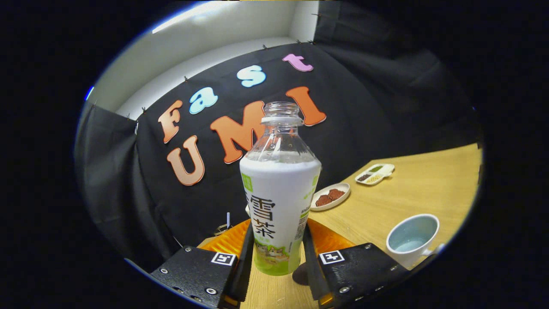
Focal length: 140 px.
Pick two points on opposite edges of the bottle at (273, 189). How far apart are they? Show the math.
True size ≈ 5.0 cm
Endpoints: (245, 194), (317, 182)
Size in the image = sqrt((317 - 245)^2 + (194 - 182)^2) = 73 px
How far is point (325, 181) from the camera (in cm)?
72.1
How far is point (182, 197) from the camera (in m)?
0.716
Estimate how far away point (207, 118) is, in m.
0.759
